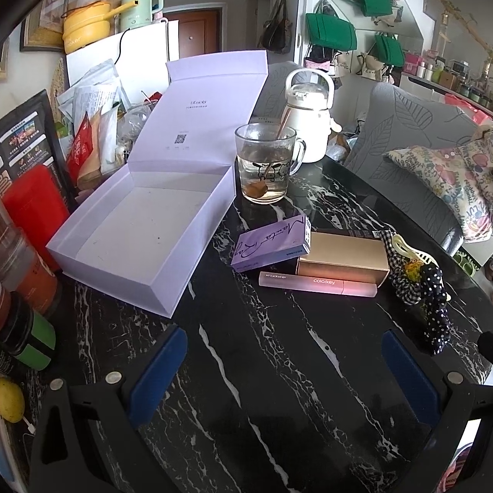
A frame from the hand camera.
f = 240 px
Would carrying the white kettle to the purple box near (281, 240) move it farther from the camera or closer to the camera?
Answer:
closer
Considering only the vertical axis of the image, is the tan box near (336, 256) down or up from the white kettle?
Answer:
down
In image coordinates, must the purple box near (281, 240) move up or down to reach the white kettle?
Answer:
up
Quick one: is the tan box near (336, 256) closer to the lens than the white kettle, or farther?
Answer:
closer
